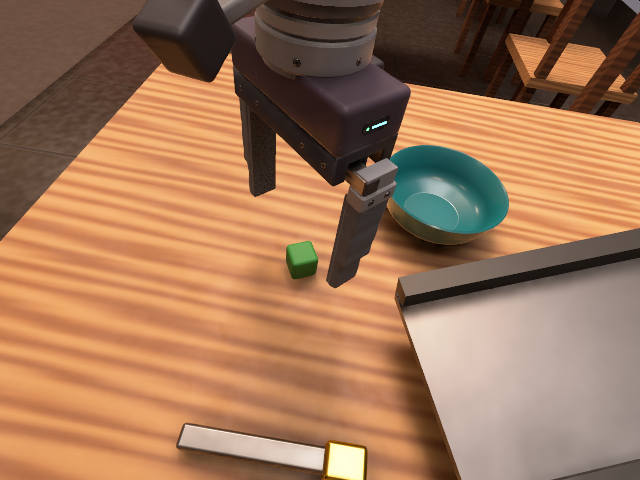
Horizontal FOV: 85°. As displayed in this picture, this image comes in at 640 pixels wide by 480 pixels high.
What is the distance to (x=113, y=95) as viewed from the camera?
6.117ft

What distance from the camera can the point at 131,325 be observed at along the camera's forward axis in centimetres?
32.2

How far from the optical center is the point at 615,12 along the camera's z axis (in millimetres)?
3655

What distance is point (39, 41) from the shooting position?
83.13 inches

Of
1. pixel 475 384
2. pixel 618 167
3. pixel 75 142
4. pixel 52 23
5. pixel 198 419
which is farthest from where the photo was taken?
pixel 52 23

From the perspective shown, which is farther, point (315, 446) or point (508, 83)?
point (508, 83)

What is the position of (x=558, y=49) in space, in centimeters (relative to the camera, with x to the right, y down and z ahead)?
(90.7, -72.4, 132.9)

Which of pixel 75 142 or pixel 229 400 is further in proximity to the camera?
pixel 75 142

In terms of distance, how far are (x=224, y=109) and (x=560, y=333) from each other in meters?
0.514

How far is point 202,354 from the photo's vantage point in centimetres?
31.3

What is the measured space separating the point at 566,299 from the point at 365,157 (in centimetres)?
22.1

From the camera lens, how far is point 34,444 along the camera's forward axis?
260 mm

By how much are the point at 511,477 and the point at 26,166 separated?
75.77 inches

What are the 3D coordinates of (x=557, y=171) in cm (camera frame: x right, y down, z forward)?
(36.3, -10.5, 53.4)

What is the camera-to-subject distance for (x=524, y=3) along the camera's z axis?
201.0 cm

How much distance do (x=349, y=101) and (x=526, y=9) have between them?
8.373 ft

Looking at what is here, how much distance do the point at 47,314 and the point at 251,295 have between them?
0.184 m

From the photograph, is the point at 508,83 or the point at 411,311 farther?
the point at 508,83

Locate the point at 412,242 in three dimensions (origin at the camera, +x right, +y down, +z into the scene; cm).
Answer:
(11.1, 0.3, 41.8)

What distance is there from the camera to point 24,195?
139.3 cm

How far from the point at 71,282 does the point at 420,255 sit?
367mm

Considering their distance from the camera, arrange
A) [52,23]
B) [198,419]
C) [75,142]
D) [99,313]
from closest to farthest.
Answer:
[198,419], [99,313], [75,142], [52,23]

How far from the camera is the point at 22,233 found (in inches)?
14.61
